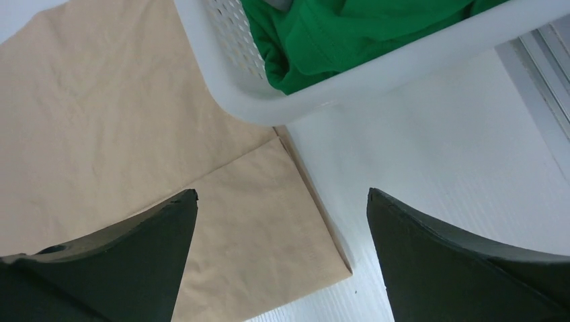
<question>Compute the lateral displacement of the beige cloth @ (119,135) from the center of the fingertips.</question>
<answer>Left 16.0 cm</answer>
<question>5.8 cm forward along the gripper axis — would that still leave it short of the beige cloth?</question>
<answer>Yes</answer>
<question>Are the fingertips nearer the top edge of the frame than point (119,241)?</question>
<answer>Yes</answer>
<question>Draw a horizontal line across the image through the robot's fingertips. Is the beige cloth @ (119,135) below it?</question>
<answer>No</answer>
